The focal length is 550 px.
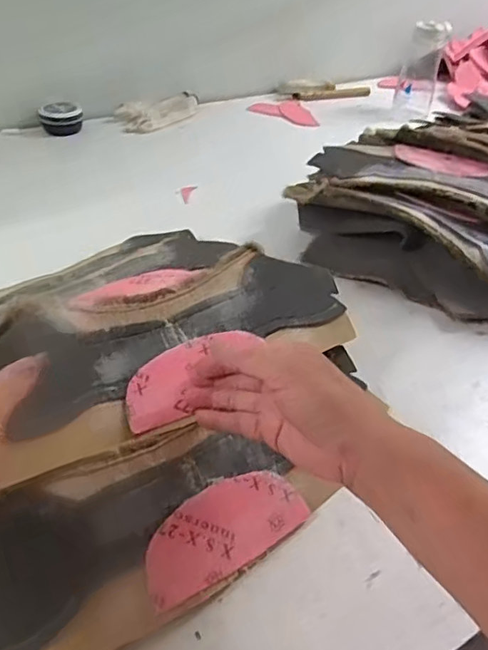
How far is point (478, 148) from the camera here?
709mm

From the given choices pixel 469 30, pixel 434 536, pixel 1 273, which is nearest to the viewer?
pixel 434 536

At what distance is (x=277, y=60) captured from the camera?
1.230m

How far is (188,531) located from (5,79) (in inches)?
33.56

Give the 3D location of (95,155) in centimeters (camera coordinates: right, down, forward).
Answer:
(-25.3, -28.9, 93.6)

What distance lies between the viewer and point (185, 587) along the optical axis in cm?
36.8

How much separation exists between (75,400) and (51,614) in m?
0.137

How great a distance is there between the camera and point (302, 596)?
0.388 m

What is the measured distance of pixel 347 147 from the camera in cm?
78.2

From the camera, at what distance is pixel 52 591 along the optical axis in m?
0.345

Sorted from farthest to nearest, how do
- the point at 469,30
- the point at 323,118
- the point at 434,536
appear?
the point at 469,30
the point at 323,118
the point at 434,536

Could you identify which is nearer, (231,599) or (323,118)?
(231,599)

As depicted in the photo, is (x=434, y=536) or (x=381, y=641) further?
(x=381, y=641)

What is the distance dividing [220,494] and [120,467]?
7.7 centimetres

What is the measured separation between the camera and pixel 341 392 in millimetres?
328

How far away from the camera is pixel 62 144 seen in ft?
3.097

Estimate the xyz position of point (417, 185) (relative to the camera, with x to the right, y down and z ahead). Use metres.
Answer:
(0.217, -0.174, 0.684)

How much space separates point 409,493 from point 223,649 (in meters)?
0.170

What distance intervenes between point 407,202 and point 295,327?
11.39 inches

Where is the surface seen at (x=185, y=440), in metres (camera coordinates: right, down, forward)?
(-0.044, 0.087, 0.413)

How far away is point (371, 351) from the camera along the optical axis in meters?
0.594

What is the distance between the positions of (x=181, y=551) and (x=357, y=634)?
5.14 inches
